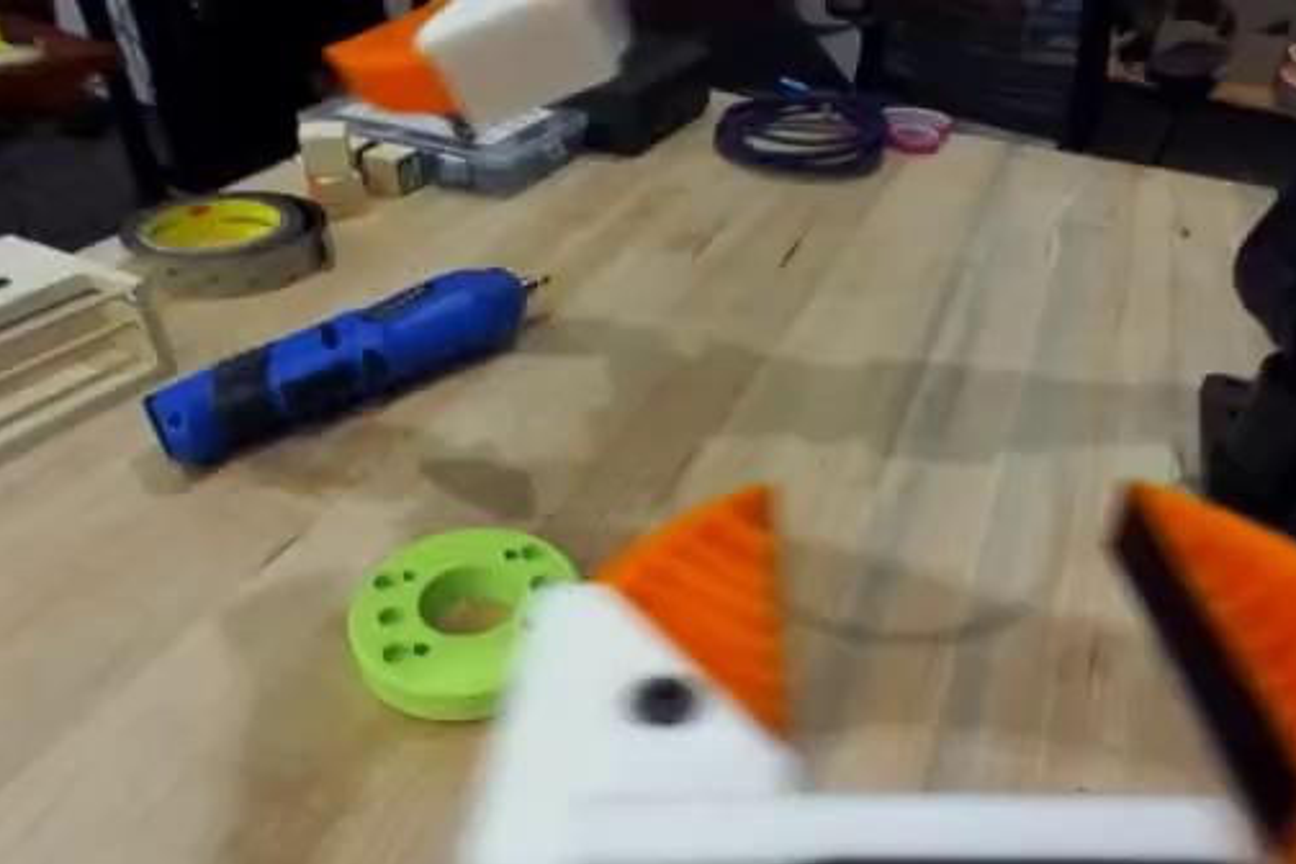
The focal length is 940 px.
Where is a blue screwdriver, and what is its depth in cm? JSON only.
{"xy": [335, 363], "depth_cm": 46.4}
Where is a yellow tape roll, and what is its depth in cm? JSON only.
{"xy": [227, 235], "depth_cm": 61.0}
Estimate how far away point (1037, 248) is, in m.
0.703
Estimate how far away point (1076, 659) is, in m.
0.380
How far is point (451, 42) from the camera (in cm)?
27.1
